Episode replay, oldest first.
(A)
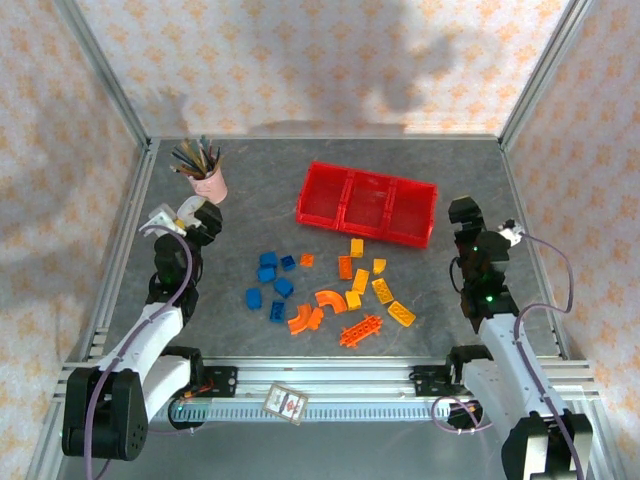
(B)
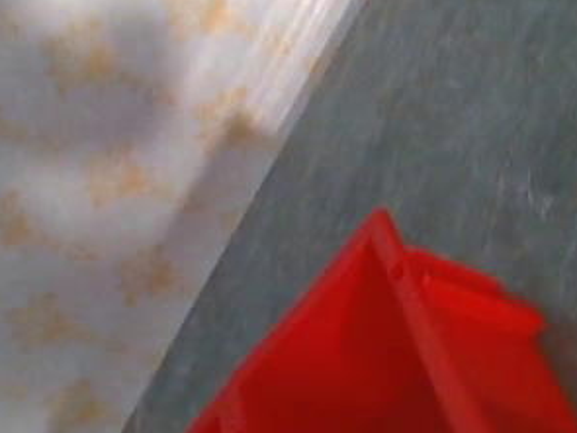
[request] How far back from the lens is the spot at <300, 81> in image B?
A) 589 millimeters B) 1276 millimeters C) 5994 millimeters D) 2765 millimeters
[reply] A) 589 millimeters
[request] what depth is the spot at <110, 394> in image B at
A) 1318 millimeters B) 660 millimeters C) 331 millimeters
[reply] B) 660 millimeters
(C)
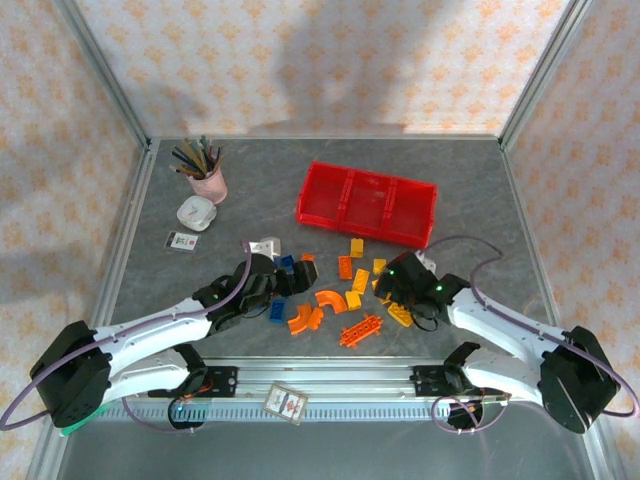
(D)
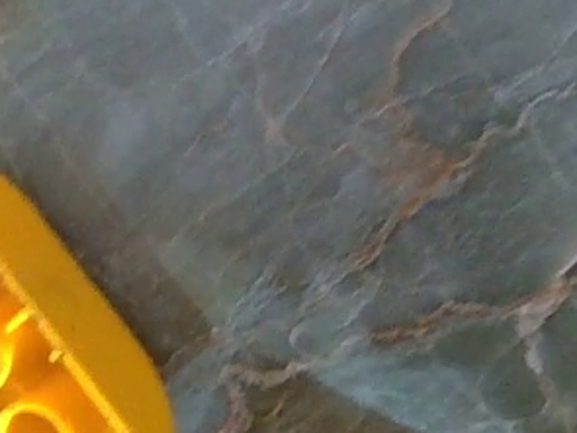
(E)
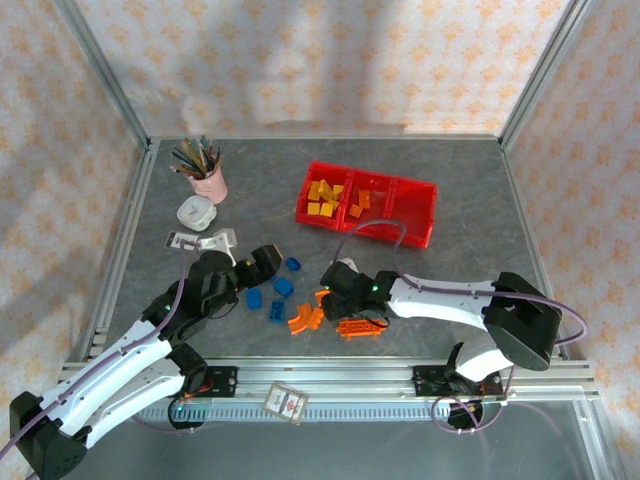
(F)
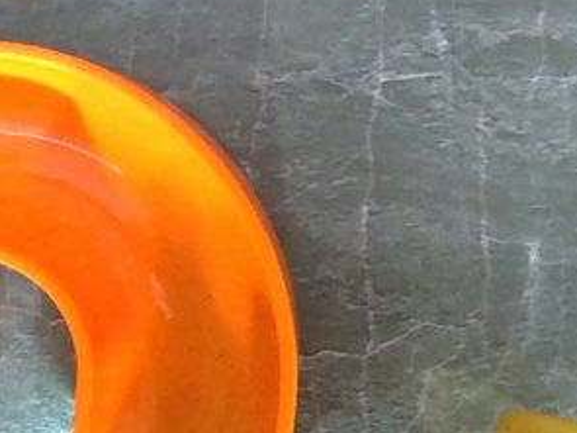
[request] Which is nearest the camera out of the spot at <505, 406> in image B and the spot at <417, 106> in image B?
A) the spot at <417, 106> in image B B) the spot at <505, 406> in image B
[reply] B) the spot at <505, 406> in image B
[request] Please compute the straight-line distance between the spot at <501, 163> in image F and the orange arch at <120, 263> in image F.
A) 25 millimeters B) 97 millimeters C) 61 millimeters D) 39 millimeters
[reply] C) 61 millimeters
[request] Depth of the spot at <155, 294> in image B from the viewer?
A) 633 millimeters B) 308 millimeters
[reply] A) 633 millimeters
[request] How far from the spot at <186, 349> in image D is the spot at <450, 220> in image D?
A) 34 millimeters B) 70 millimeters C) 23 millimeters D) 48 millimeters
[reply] D) 48 millimeters
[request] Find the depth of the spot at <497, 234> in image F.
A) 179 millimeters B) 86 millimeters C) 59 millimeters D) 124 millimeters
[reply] D) 124 millimeters
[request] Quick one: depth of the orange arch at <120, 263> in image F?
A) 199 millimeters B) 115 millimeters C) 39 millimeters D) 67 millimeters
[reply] B) 115 millimeters
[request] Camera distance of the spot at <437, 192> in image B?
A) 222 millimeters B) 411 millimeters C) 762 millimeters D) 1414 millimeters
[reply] B) 411 millimeters
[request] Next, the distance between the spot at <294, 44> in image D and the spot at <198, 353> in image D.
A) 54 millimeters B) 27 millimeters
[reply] A) 54 millimeters
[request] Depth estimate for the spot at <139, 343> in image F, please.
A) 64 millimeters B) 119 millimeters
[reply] B) 119 millimeters
